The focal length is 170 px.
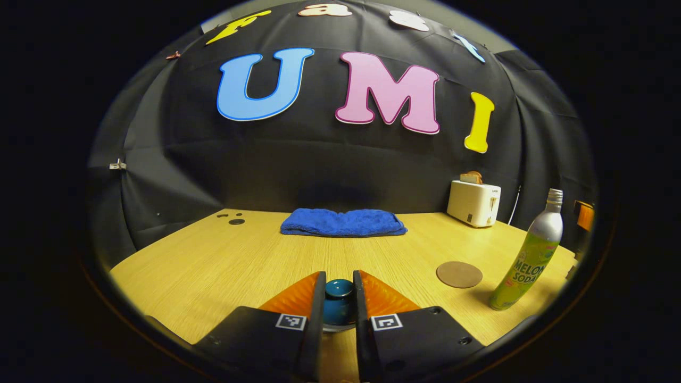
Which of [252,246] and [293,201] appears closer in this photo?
[252,246]

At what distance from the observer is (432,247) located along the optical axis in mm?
338

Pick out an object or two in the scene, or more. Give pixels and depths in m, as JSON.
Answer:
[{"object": "cream toaster", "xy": [472, 202], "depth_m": 0.441}, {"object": "teal teacup lid", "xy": [339, 290], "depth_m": 0.112}, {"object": "round brown coaster", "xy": [459, 274], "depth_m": 0.213}, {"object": "wooden table", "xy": [213, 266], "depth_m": 0.219}, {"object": "folded blue towel", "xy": [343, 222], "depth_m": 0.472}]

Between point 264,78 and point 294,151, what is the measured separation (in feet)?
1.02

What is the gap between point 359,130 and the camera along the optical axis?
0.47 metres

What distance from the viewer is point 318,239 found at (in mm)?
396

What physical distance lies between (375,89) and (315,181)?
0.38 metres

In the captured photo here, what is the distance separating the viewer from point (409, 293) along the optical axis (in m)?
0.19

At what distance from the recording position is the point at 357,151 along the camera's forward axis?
0.49 meters

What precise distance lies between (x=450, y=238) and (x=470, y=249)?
80 mm

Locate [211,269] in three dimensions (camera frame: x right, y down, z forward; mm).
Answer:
(-225, 144, 208)

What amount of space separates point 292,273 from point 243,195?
0.42 m

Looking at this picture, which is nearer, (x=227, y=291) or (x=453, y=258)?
(x=227, y=291)

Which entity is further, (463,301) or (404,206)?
(404,206)

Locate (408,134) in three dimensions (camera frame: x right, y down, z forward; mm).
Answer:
(217, -224, 478)

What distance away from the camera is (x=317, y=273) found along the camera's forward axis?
137 mm

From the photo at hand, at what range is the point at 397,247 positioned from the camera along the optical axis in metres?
0.35

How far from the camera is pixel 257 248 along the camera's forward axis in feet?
1.05
